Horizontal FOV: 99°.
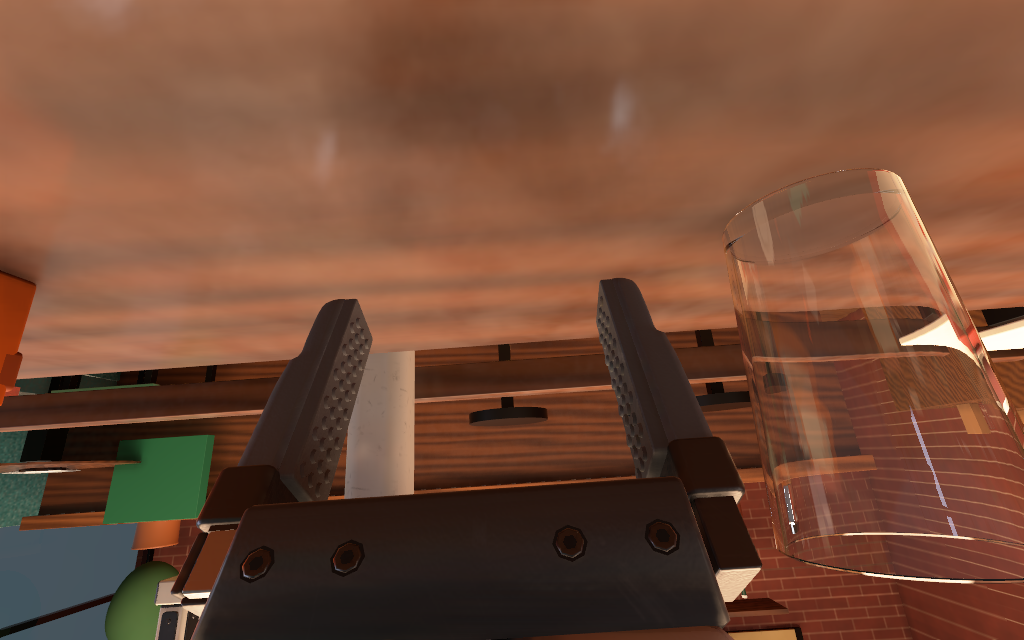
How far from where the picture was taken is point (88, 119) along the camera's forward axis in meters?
0.090

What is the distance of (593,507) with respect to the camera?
0.213ft

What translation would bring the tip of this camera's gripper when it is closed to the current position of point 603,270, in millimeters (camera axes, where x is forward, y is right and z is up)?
(48, 46, 17)

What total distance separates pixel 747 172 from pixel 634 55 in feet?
0.187

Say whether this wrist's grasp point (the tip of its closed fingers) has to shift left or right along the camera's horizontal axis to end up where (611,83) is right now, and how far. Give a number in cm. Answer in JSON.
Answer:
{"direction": "right", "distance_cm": 2.9}

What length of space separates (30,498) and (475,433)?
95.41 inches

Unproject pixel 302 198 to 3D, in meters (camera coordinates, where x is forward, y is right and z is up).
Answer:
(0.119, -0.057, 0.033)

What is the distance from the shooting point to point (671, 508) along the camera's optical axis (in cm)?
6.4

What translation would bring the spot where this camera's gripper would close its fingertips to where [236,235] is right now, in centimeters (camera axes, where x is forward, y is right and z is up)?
(0.5, -7.6, 2.3)

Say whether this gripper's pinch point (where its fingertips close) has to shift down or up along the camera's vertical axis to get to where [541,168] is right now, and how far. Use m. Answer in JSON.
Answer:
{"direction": "up", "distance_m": 0.036}

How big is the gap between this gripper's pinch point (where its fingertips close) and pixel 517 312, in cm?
9.2

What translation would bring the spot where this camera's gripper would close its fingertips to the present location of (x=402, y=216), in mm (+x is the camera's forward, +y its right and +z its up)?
(1, -24, 28)

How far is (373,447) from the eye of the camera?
62.7cm

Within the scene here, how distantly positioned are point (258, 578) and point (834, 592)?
4.783 metres

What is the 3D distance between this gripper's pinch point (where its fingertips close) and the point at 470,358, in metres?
2.144

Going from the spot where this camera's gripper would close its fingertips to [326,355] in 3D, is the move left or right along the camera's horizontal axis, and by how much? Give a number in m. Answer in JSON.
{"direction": "left", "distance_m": 0.037}

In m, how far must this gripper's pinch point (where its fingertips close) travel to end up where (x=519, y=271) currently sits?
0.048

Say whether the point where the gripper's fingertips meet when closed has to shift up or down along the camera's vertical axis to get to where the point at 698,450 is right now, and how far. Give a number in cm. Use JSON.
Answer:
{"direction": "down", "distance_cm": 2.7}

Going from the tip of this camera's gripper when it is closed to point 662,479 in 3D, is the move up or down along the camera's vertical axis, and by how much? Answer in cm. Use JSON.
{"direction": "down", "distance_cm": 2.8}

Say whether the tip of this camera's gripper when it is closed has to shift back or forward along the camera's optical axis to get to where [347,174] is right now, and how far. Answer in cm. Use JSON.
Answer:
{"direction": "back", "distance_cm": 1.9}
